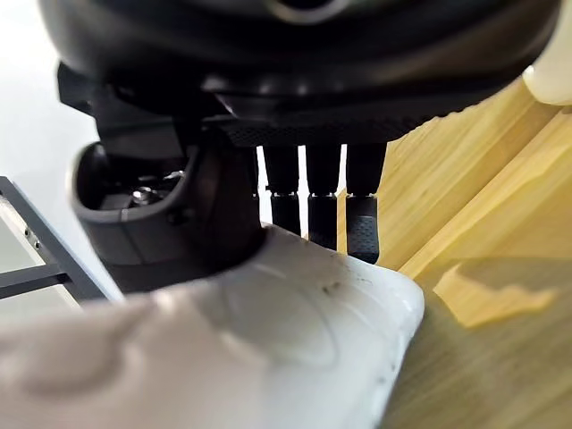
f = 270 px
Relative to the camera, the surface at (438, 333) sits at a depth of 111 millimeters.
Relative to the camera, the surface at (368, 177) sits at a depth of 124 millimeters.
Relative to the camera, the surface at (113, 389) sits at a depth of 56 millimeters.
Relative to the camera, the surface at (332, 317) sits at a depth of 75 millimeters.
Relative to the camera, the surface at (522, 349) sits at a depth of 72 millimeters.
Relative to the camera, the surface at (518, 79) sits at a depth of 170 millimeters.
